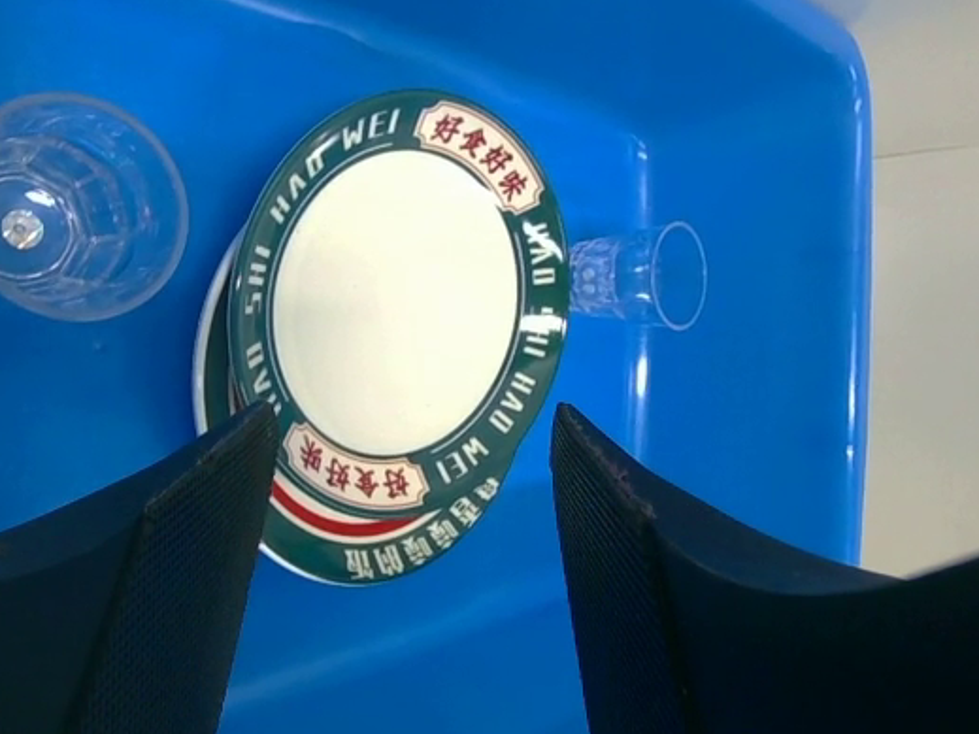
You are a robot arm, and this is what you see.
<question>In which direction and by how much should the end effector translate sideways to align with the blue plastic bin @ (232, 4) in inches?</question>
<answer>Left 3.3 inches.</answer>
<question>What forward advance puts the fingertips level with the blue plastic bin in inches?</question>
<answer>Approx. 8.7 inches.</answer>
